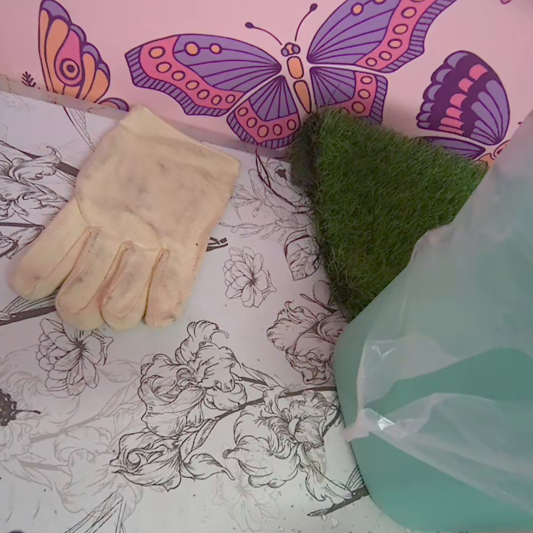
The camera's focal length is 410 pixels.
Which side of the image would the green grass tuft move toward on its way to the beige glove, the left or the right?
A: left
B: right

A

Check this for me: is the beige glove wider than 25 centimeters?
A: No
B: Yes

A

